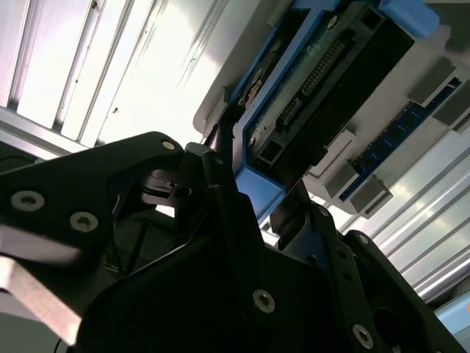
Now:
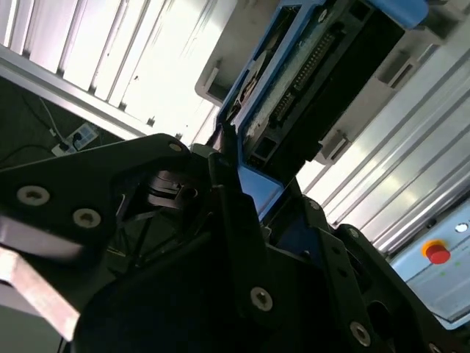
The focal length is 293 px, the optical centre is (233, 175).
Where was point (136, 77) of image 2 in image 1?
[115, 109]
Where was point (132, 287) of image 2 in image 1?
on the gripper
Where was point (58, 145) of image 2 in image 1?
hidden
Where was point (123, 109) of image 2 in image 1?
hidden
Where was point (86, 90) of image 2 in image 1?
[49, 128]
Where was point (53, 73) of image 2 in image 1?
[3, 106]
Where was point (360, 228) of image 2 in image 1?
hidden
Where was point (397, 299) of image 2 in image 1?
on the gripper
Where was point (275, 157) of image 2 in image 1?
moved
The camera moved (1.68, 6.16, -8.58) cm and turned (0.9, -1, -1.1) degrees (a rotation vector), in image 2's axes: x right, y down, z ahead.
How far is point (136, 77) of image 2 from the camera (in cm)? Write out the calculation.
Match in image 1: (115, 109)
Lens distortion: small
Without the rotation = (115, 109) rotated by (-0.9, 1, 1.1) degrees = (123, 112)
Shift in y = 112 - 77 = 35 px
Pixels from centre = 112 - 175 = -63 px
Depth = (focal length * move down - pixels from centre * move ahead) / shift = (293 * 6.16 - (-63) * (-8.58)) / 35 = (1804.88 - 540.54) / 35 = 1264.34 / 35 = 36.1 cm
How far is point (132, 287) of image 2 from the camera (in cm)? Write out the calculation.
Match in image 1: it moves with the camera, so can't triangulate
Estimated depth ≈ 6.1 cm
